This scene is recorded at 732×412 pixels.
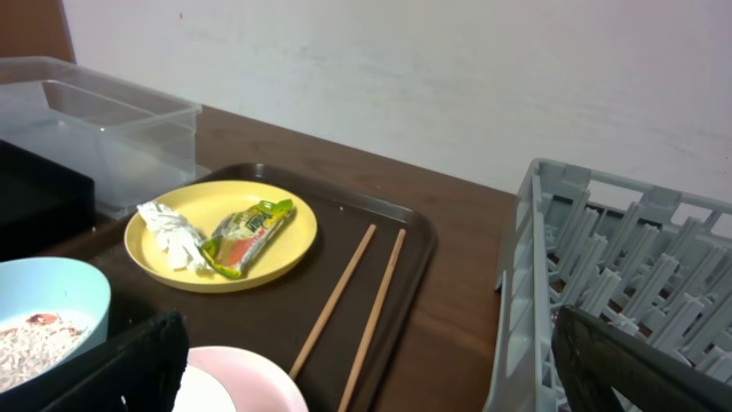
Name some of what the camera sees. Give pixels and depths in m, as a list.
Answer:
- rack (524,303): 0.255 m

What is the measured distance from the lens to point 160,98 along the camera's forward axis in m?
0.474

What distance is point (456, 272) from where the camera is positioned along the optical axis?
0.398m

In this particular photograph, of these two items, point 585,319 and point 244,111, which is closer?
point 585,319

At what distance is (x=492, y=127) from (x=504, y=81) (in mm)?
67

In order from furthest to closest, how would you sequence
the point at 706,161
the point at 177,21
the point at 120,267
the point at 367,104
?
the point at 177,21 > the point at 367,104 > the point at 706,161 > the point at 120,267

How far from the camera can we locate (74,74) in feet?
1.737

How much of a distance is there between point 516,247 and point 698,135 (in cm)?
33.1

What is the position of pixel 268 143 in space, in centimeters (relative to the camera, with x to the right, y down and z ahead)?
(-16.1, -10.3, 63.1)

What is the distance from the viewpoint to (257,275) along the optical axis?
1.087 ft

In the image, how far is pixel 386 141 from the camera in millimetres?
634

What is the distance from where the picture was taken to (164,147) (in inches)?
16.66

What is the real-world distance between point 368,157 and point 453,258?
0.275 metres

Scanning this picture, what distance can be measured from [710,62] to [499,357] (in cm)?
45.0

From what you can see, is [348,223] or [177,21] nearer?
[348,223]

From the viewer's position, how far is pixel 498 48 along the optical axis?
1.683ft

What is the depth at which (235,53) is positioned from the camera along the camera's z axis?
686mm

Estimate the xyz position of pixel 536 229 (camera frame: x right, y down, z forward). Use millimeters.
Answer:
(142, 20, 302)
